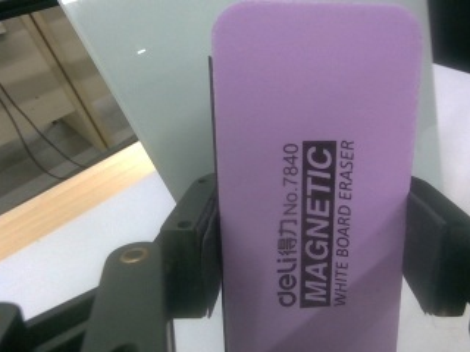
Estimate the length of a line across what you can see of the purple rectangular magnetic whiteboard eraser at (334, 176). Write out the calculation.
Physical span ≈ 4.9 cm
Edges: (218, 176), (409, 176)
Span in the image = 409 − 218 = 191 px
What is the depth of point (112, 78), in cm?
11.9
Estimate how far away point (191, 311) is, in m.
0.073
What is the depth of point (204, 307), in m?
0.073
